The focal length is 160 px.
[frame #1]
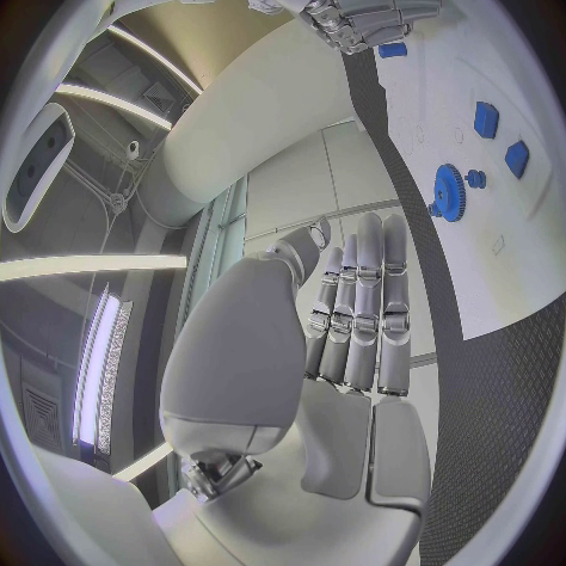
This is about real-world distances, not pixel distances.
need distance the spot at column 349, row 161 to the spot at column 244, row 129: 3.0 feet
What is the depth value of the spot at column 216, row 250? 5.1 feet
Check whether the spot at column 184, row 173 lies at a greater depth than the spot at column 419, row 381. yep
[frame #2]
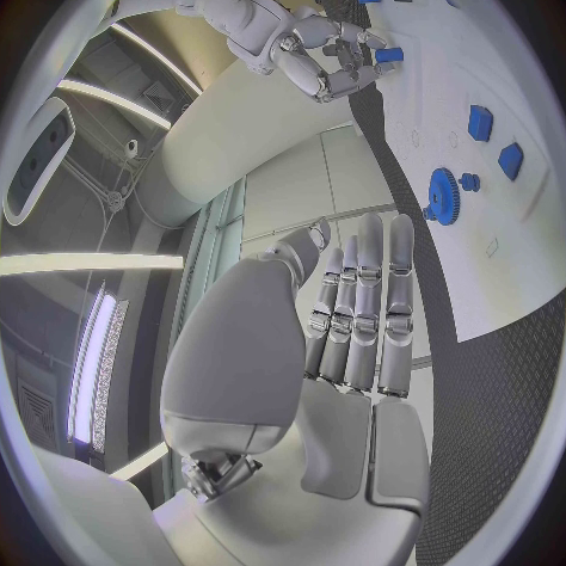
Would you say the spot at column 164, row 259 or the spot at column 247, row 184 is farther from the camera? the spot at column 247, row 184
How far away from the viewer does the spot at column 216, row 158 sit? 3.9 feet
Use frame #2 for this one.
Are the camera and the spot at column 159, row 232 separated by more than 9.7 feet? nope
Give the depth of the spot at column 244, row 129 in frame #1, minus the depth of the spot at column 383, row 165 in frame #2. 2.1 feet
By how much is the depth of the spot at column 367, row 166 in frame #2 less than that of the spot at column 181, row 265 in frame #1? 0.7 feet
